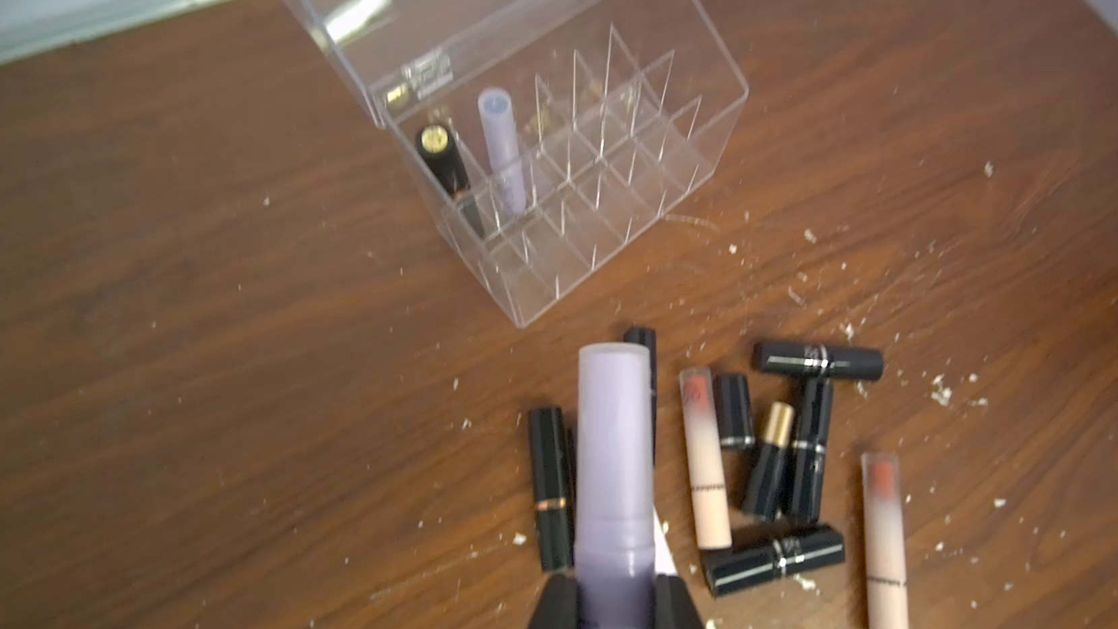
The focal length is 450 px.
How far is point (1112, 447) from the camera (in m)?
0.299
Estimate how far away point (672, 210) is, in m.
0.319
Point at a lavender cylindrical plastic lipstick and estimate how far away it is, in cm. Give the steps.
Pixel: (616, 445)
Endpoints: (575, 519), (653, 519)
Size in the image = 653 - 575 = 78 px
Physical size ≈ 1.4 cm
Distance from the camera = focal length × physical size / size in the image = 450 × 1.4 / 78 = 8.1 cm
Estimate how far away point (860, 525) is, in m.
0.267
